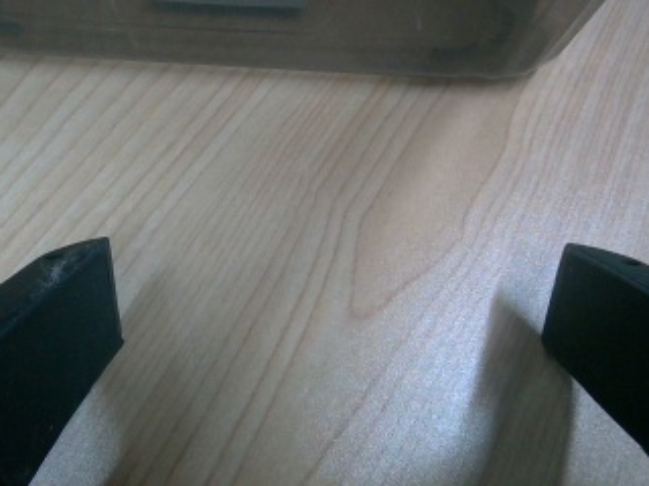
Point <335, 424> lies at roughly 9.0 cm from the camera.
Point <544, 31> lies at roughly 11.4 cm from the camera.
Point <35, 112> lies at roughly 11.6 cm from the camera.
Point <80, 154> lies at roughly 11.1 cm from the camera.
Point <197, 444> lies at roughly 8.5 cm from the camera.
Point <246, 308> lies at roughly 9.8 cm from the camera.
